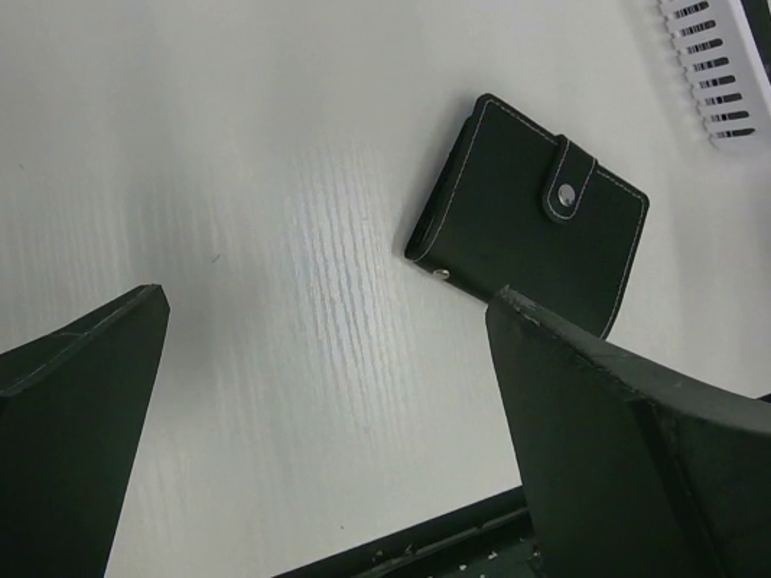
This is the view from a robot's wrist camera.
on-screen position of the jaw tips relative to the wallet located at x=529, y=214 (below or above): below
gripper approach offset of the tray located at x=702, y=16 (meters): 0.174
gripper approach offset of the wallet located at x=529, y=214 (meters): 0.078
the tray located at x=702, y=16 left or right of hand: right
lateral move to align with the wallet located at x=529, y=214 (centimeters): 8.7 right
